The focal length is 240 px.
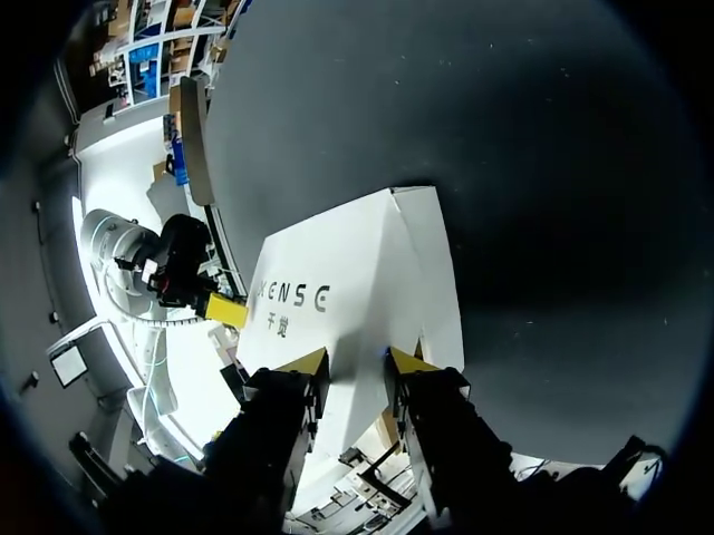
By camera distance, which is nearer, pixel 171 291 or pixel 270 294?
pixel 270 294

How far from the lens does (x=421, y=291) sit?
4.66 inches

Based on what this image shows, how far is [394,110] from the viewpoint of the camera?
128 mm

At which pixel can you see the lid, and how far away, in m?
(345,269), 0.120 m

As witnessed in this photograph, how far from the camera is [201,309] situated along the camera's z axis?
192 mm

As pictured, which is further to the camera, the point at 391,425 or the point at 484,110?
the point at 391,425

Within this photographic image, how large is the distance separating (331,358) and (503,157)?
0.135m

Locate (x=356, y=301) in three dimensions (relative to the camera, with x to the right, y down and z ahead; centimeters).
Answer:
(-0.1, 1.5, 10.8)

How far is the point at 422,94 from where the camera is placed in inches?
4.29

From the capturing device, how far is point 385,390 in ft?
0.352

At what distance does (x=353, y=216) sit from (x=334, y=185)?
0.291ft

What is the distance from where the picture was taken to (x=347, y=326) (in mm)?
108

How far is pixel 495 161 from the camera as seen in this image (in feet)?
0.322

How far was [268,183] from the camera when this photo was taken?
30.2 cm

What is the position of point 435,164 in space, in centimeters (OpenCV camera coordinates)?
(4.5, -6.2, 12.5)

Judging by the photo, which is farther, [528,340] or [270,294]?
[270,294]

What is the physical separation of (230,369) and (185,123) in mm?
2980

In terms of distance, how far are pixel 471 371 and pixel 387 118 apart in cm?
19.7
